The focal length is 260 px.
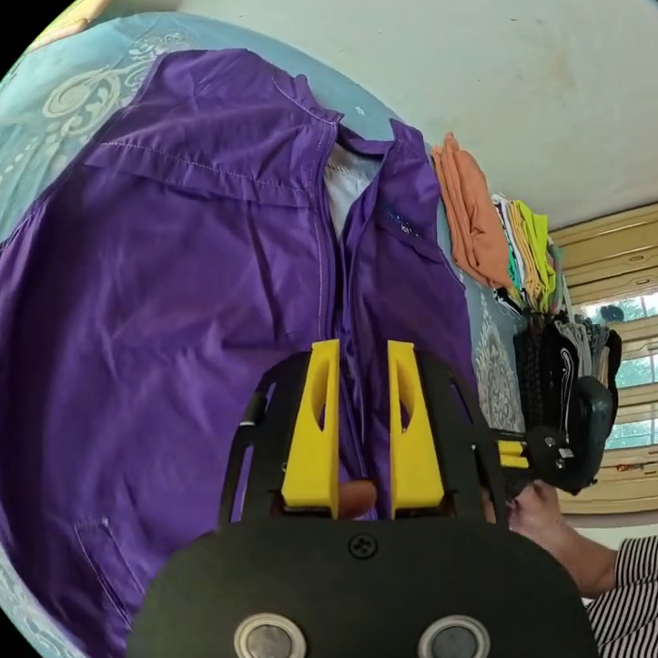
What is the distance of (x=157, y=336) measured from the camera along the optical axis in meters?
0.177

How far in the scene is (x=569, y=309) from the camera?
104.1 cm

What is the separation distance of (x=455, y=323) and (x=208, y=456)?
417 millimetres

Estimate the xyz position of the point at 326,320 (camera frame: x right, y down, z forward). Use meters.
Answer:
(-0.003, -0.009, 0.268)

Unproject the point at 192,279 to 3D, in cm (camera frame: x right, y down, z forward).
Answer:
(-11.6, -4.3, 20.2)

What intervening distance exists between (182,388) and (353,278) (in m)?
0.207

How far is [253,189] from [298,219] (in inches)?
2.31

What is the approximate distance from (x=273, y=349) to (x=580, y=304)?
1746 millimetres

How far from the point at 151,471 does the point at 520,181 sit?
138.3 cm

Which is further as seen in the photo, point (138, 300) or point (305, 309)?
point (305, 309)

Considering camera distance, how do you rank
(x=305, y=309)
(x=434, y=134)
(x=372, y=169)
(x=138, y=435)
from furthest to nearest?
(x=434, y=134) → (x=372, y=169) → (x=305, y=309) → (x=138, y=435)

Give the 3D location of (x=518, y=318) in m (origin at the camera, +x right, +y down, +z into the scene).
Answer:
(0.787, -0.063, 0.885)

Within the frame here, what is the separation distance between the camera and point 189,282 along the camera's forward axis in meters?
0.200

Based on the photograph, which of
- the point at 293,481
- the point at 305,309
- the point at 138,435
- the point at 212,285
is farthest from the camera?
the point at 305,309

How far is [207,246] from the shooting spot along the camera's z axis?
21.5cm

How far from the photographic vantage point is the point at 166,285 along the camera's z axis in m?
0.188

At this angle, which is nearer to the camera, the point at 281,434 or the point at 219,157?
the point at 281,434

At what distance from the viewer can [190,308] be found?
7.69 inches

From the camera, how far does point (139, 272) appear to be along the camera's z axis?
0.580 ft

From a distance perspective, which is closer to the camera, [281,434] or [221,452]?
[281,434]

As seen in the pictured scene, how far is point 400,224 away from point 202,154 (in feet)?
0.984

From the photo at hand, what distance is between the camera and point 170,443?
163mm

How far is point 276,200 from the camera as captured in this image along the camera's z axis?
0.853 feet
